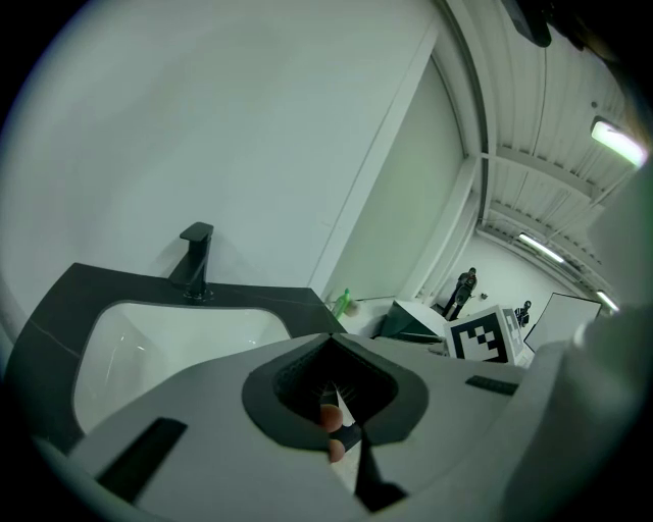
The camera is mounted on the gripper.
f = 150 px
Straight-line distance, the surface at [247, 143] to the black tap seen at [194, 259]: 10.8 in.
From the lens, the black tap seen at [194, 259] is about 9.9 in away.
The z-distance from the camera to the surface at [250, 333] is 14.7 in.
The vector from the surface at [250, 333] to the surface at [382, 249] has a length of 40.3 in.
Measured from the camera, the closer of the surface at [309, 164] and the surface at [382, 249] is the surface at [309, 164].
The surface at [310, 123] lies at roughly 12.6 in from the camera.
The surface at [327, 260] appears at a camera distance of 23.0 in.
